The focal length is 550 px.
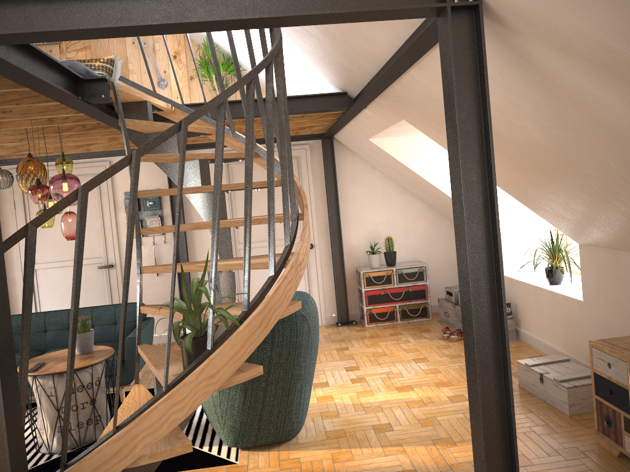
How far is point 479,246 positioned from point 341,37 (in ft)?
6.00

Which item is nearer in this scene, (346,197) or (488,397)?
(488,397)

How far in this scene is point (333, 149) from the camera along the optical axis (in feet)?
22.2

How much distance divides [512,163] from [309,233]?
4.87ft

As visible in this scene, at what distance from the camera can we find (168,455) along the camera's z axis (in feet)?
7.61

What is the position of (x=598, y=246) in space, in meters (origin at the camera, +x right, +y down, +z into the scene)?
(2.13, 0.25, 4.10)

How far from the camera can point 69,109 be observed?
3.76 metres

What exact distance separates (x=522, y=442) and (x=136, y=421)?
2430 millimetres

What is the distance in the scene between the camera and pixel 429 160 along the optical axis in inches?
226

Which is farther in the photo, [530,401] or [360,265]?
[360,265]

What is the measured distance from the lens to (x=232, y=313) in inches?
110

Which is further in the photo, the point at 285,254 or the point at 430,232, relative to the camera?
the point at 430,232

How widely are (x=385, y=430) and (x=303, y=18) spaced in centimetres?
287

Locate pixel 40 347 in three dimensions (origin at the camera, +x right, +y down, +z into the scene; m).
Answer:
(-2.62, 1.29, 5.20)

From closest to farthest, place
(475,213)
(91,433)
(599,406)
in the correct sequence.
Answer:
1. (475,213)
2. (599,406)
3. (91,433)

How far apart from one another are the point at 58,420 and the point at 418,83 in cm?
336

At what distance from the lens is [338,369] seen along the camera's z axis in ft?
17.0

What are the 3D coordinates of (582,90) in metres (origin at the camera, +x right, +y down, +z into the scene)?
(1.11, -0.51, 2.26)

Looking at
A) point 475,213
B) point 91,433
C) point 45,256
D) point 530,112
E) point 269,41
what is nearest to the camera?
point 475,213

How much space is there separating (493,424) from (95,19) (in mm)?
2207

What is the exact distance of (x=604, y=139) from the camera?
8.28 ft

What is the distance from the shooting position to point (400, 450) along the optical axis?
347 centimetres

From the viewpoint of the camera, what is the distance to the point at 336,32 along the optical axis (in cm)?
340
